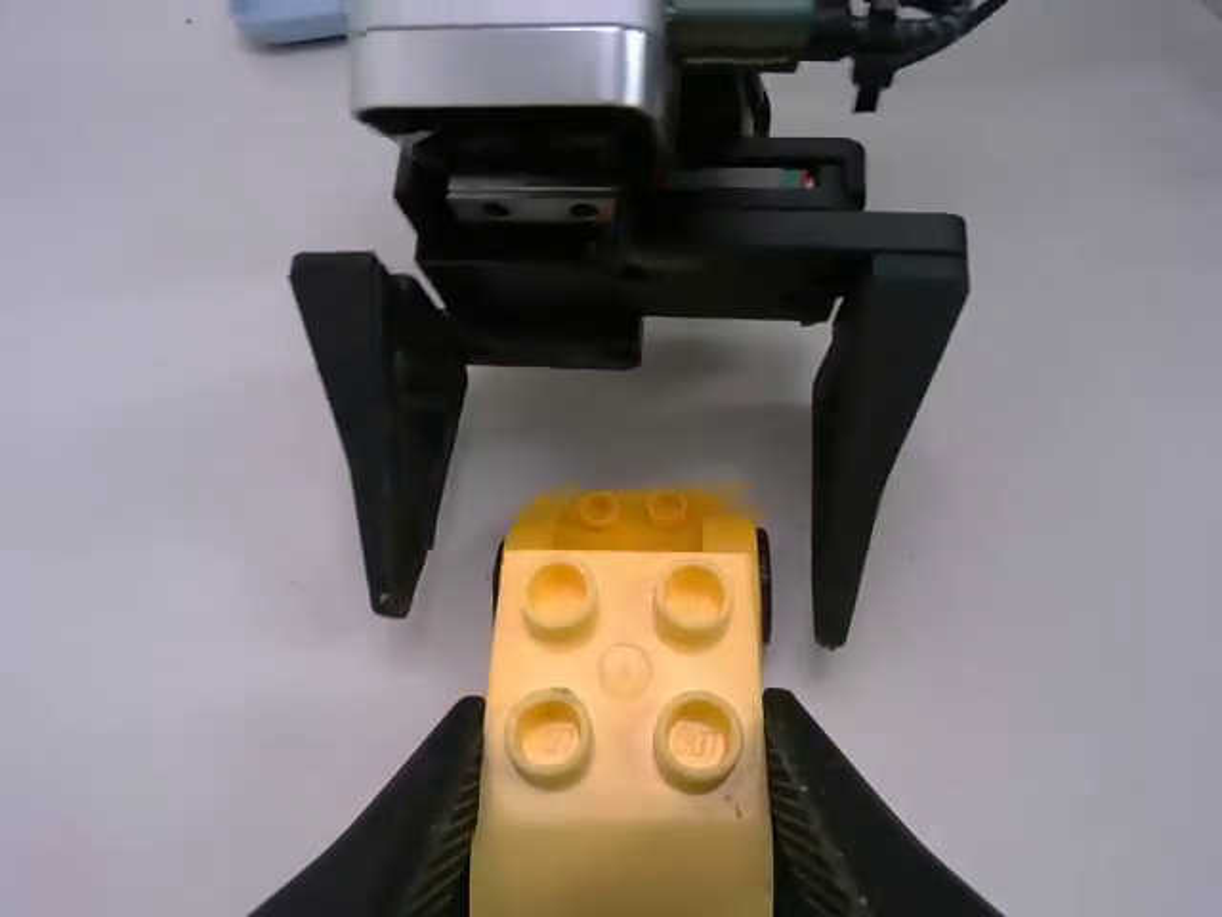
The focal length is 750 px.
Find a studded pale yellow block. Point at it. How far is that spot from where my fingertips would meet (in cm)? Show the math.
Where the fingertips would meet: at (631, 736), depth ≈ 9.5 cm
Studded pale yellow block: at (625, 778), depth ≈ 8.5 cm
Forward = object depth - fingertip depth = 8.5 - 9.5 = -1.0 cm
Right of the fingertips ≈ -0.1 cm
Down from the fingertips ≈ 0.1 cm
Distance = sqrt(forward^2 + right^2 + down^2) = sqrt((-1.0)^2 + (-0.1)^2 + 0.1^2) = 1.0 cm
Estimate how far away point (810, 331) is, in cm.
23.8
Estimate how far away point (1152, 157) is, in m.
0.27
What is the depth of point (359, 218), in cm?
29.7
